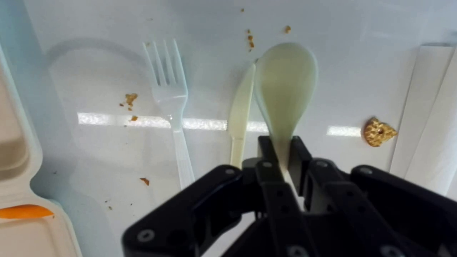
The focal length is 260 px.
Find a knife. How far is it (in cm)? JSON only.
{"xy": [241, 110], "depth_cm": 22.3}
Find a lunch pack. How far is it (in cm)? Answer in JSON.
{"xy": [25, 239], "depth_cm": 22.2}
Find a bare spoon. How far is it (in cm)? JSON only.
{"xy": [287, 79], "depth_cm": 15.8}
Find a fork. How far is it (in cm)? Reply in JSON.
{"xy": [172, 95], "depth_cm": 20.3}
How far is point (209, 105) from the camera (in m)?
0.217
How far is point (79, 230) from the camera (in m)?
0.232
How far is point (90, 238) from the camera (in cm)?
23.8
